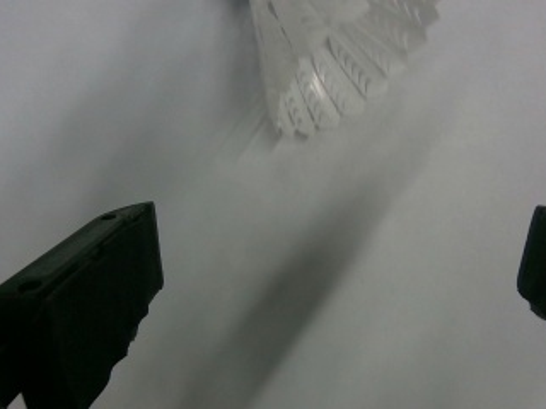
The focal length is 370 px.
Point (x=302, y=336) has a depth from the camera of 15.2 centimeters.
The distance between the lens and the feathers near (x=336, y=69) is 14.9 centimeters.
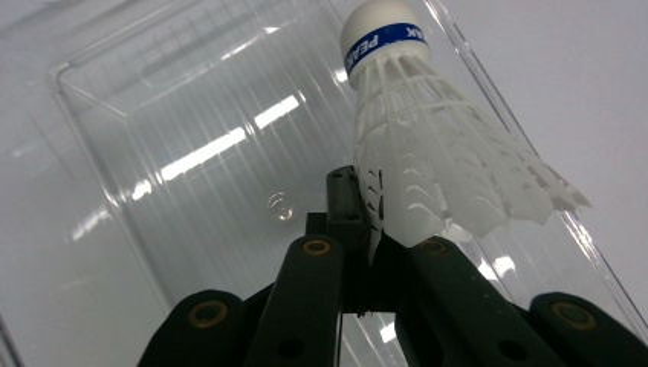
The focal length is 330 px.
Point (x=300, y=60) has a depth from the camera of 17.4 centimeters.
The distance between the lens and point (x=204, y=84) is 17.3 centimeters.
